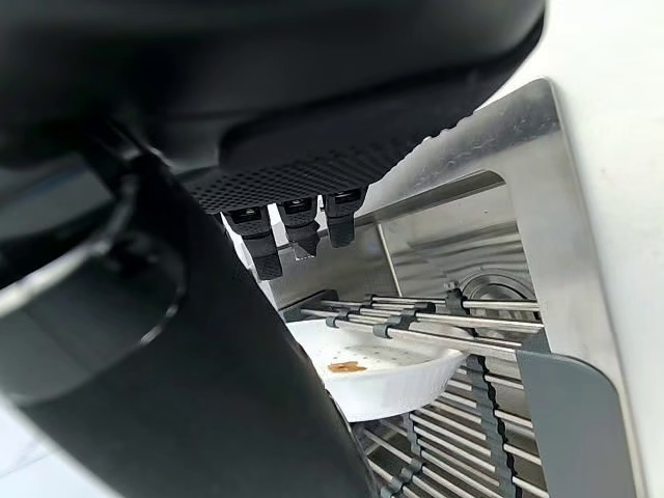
I want to know how far point (99,177) is from the camera. I need it in centimeters. Digits only.
Answer:
4.5
I'd like to know how much farther point (547,127) is than point (362,112) from where the camera is. I need it in centimeters. Digits only.
Answer:
6.3
How much distance separates the camera from point (311,383), in centimeters? Digits only.
Answer:
7.4
Depth to point (578,257), please. I need it in centimeters. Digits only.
Answer:
12.8
How far is point (311,383) away from point (99,177), in centimeters? Digits only.
Answer:
5.8
Depth estimate for point (568,365), please. I need it in centimeters. Digits only.
Answer:
14.1
